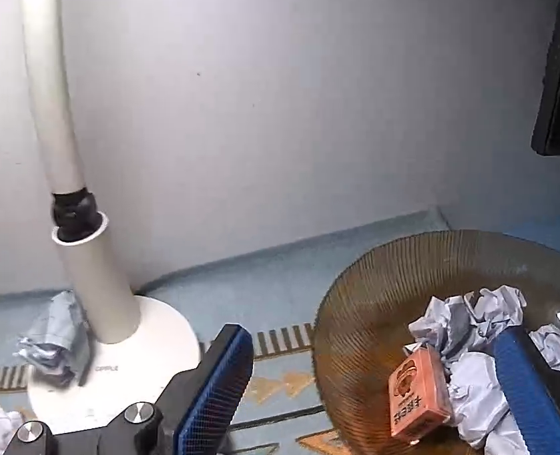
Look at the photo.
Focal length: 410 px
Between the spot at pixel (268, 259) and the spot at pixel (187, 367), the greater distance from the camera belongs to the spot at pixel (268, 259).
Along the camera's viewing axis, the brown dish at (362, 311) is 0.32 metres out.
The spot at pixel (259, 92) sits 0.33 metres from the camera.
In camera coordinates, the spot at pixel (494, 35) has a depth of 0.33 metres.
